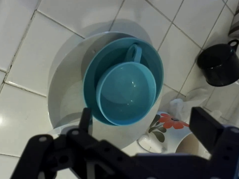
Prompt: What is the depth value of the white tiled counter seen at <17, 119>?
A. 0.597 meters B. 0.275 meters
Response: B

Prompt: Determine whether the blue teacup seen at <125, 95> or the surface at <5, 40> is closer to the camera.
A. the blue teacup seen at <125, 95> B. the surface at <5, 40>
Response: B

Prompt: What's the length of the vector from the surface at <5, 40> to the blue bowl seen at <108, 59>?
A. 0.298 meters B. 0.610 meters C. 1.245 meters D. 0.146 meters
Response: D

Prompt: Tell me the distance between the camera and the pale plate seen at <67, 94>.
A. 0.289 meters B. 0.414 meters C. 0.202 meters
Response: A

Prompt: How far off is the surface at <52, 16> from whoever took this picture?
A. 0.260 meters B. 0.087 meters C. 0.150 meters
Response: A

